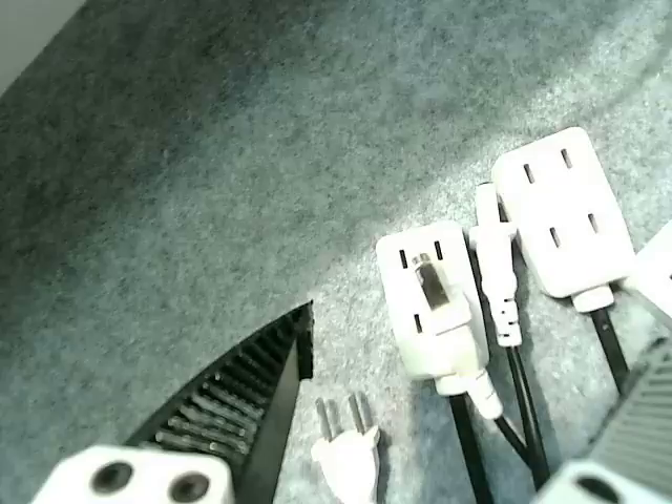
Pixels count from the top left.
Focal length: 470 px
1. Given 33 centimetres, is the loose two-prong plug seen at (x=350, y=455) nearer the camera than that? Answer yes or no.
Yes
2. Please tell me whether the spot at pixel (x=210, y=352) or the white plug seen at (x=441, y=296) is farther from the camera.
Looks like the spot at pixel (x=210, y=352).
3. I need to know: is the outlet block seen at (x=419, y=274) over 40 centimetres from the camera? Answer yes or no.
No
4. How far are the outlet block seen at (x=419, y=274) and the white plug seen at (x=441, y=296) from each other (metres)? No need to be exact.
Estimated: 0.01 metres.
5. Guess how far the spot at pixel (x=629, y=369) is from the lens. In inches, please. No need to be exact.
The camera is 6 inches from the spot at pixel (x=629, y=369).
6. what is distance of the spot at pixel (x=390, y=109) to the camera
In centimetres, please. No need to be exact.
Approximately 18 centimetres.
